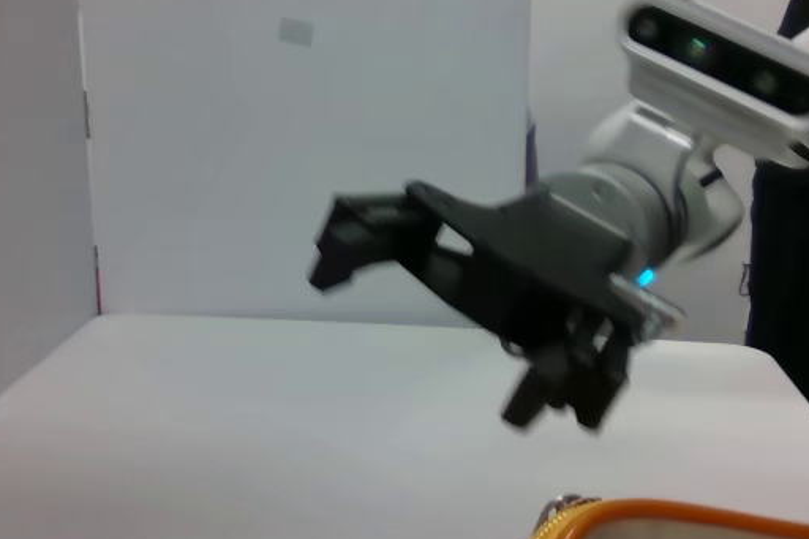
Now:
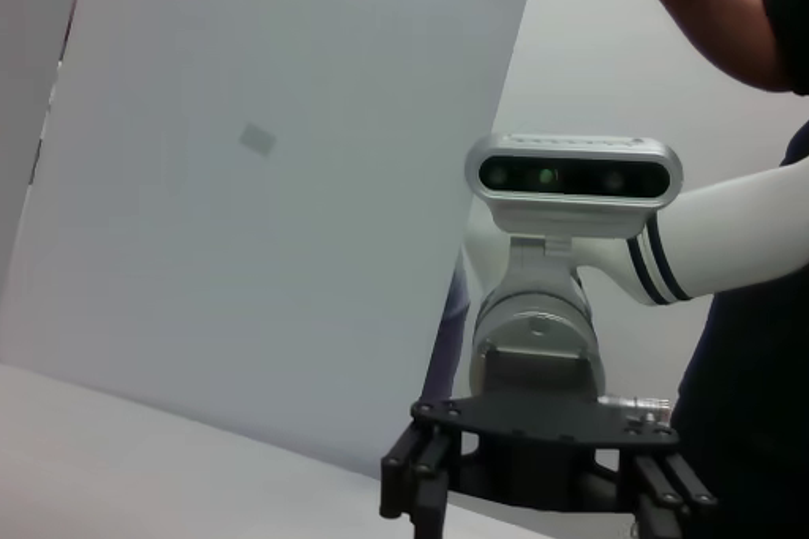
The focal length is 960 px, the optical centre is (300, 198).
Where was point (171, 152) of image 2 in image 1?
[214, 68]
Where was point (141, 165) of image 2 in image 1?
[189, 88]
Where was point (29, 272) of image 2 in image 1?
[113, 220]
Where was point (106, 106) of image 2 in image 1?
[138, 39]
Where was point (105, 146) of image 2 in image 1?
[148, 79]
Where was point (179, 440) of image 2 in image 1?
[304, 341]
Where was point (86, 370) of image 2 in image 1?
[195, 297]
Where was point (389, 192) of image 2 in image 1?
[442, 48]
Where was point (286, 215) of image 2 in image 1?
[345, 100]
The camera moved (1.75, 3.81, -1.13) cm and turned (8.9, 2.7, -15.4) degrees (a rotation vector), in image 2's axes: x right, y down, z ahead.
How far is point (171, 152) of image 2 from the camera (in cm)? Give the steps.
In image 1: (214, 68)
Lens distortion: small
Without the rotation = (214, 68) rotated by (-8.9, -2.7, 15.4) degrees = (187, 192)
Shift in y = 192 - 152 = 40 px
Pixels from centre = 192 - 198 = -6 px
Depth = (focal length * move down - pixels from centre * move ahead) / shift = (960 * 3.81 - (-6) * (-1.13)) / 40 = (3657.6 - 6.78) / 40 = 3650.82 / 40 = 91.3 cm
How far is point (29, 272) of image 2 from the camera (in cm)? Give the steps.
In image 1: (113, 220)
Lens distortion: small
Without the rotation = (113, 220) rotated by (-8.9, -2.7, 15.4) degrees = (44, 312)
Shift in y = 312 - 272 = 40 px
Pixels from centre = 312 - 198 = 114 px
Depth = (focal length * move down - pixels from centre * move ahead) / shift = (960 * 3.81 - 114 * (-1.13)) / 40 = (3657.6 - (-128.82)) / 40 = 3786.42 / 40 = 94.7 cm
